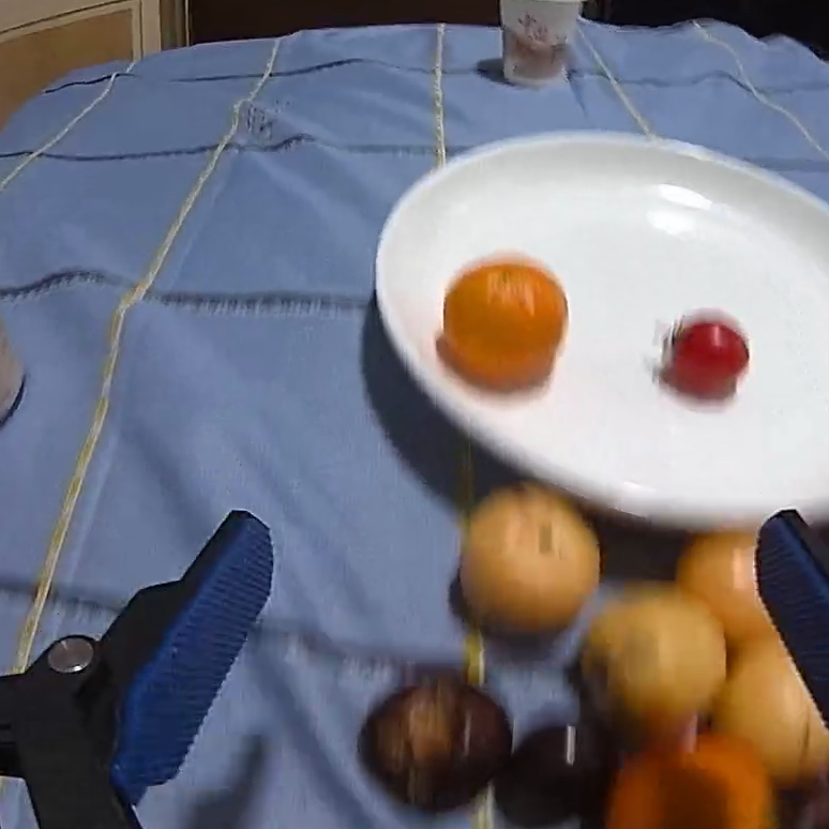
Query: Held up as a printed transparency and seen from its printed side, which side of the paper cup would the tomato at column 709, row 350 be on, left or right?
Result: Right
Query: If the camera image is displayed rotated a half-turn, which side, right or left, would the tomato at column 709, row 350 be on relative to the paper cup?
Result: Left
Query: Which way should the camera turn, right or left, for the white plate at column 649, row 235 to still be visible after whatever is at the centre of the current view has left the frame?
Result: Right
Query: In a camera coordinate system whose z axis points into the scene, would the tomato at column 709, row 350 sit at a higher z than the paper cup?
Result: No
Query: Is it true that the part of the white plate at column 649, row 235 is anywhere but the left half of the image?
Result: Yes
